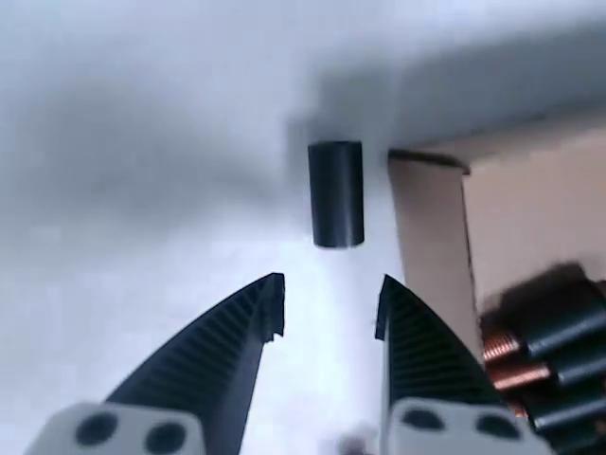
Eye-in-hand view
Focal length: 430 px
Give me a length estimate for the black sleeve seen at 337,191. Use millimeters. Probably 34 millimeters.
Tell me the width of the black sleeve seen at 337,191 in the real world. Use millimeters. 17 millimeters
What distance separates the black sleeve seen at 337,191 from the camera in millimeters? It's about 135 millimeters away.
